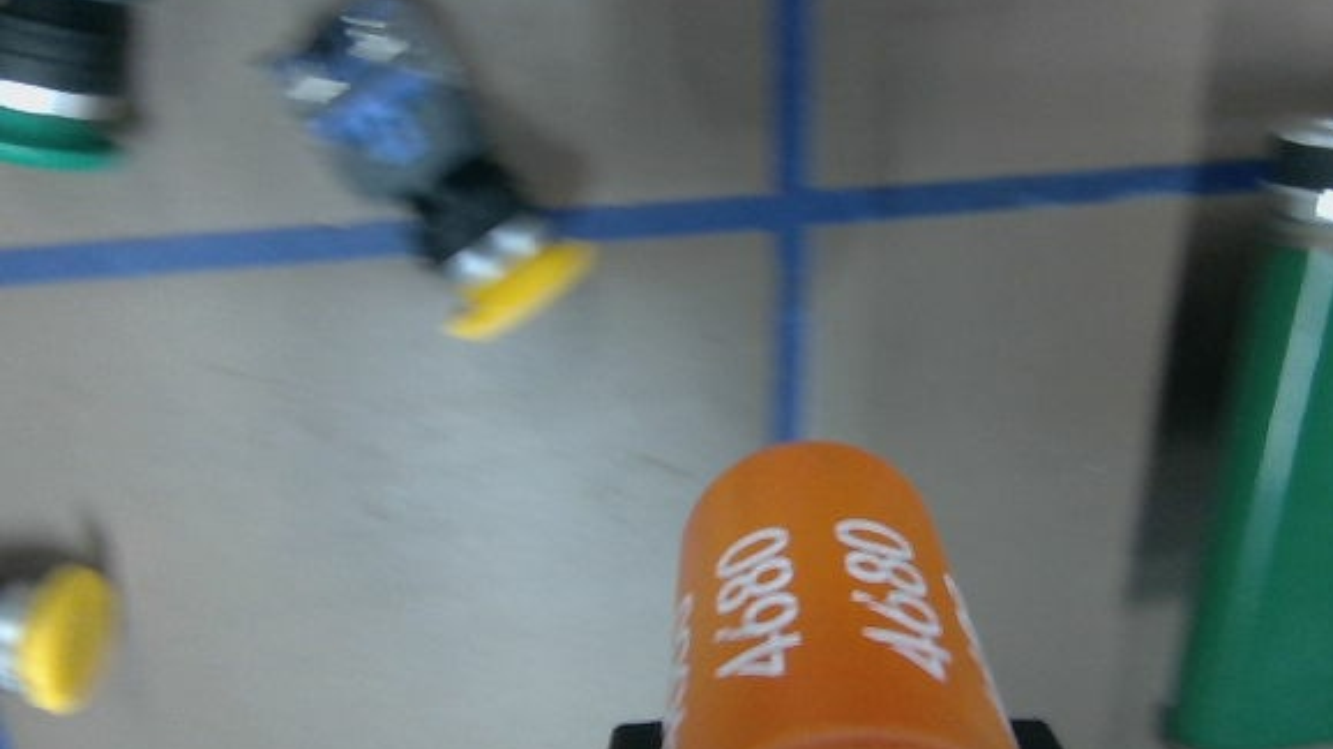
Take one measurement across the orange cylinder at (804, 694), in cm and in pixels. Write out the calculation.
True size ≈ 4.1 cm
Edge pixels: (672, 694), (995, 694)
Size in the image = 995 - 672 = 323 px
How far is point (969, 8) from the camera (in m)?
0.281
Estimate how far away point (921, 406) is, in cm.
32.6
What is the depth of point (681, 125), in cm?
28.2
